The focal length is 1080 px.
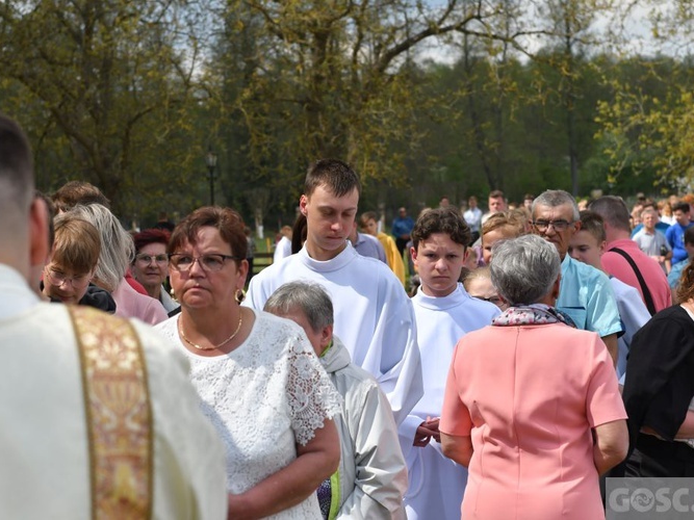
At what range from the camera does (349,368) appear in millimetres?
4273

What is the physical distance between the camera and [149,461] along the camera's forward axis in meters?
1.74

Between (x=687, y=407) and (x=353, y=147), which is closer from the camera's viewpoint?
(x=687, y=407)

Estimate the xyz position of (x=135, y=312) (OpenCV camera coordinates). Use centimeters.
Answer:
(-102, 25, 526)

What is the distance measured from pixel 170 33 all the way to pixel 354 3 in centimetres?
380

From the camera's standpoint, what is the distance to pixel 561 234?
5.96m

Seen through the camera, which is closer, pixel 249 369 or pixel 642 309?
pixel 249 369

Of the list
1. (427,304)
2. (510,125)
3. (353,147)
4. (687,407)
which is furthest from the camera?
(510,125)

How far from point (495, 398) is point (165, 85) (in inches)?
744

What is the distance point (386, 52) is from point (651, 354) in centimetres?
1671

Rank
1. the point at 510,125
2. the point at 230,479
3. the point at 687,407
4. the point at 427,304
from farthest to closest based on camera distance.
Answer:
1. the point at 510,125
2. the point at 427,304
3. the point at 687,407
4. the point at 230,479

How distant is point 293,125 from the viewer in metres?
21.3

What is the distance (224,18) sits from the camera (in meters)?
20.7

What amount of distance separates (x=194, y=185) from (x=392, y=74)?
2285 cm

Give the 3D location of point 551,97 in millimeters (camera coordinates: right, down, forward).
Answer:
(5584, -4436, 29518)

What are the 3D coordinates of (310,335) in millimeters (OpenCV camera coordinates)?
(-137, 284, 4082)

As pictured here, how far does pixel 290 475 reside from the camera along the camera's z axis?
3.16 m

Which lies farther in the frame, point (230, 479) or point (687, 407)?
point (687, 407)

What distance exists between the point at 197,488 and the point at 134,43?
20336 millimetres

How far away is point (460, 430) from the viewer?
425cm

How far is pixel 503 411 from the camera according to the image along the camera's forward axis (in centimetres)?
396

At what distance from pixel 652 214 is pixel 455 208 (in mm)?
11215

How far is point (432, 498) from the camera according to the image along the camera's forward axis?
525 centimetres
